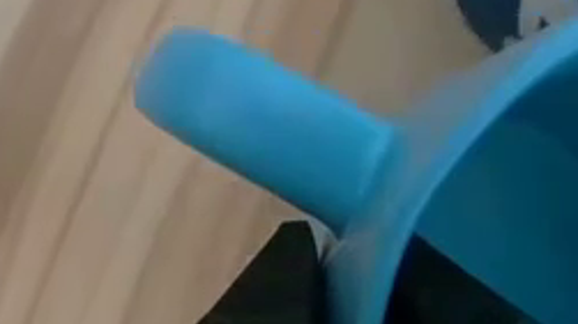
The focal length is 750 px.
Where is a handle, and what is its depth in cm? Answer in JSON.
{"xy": [261, 129], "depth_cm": 10.1}
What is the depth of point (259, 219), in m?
0.346
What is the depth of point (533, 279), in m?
0.141
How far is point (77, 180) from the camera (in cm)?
31.6
